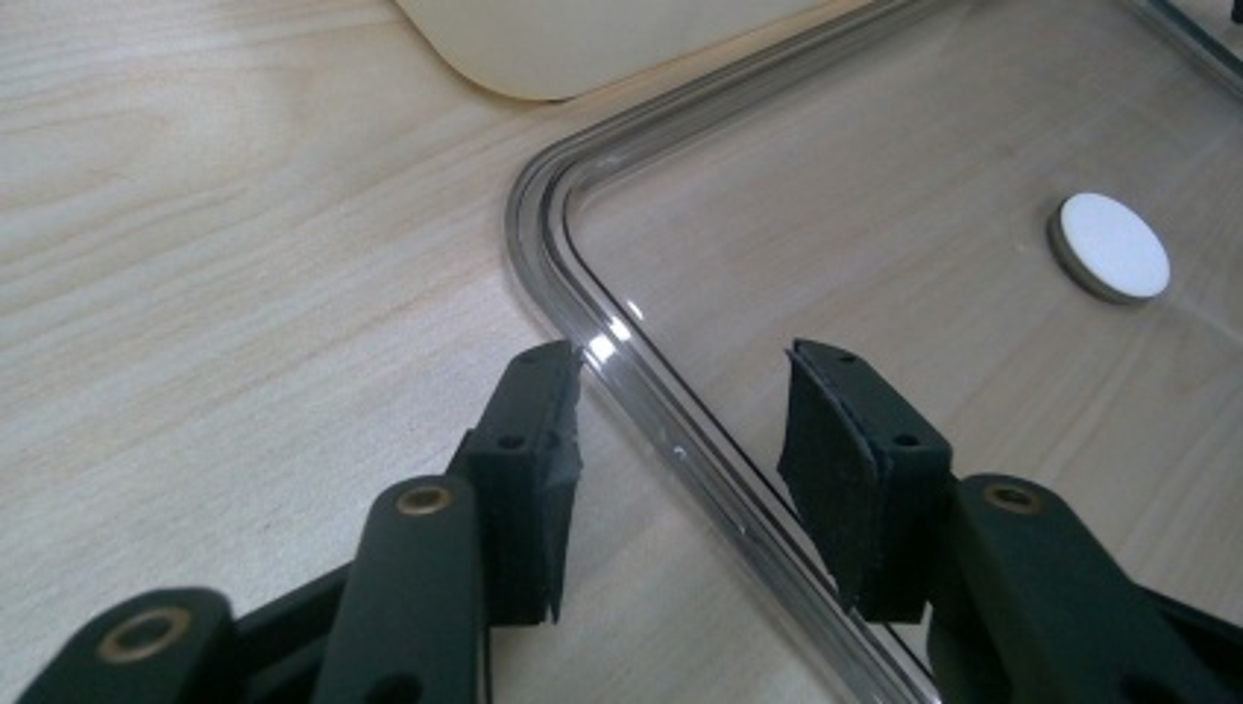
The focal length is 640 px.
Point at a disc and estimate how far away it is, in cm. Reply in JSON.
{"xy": [1109, 247], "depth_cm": 18.1}
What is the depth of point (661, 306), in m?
0.140
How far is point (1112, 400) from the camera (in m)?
0.164
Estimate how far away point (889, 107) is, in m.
0.192
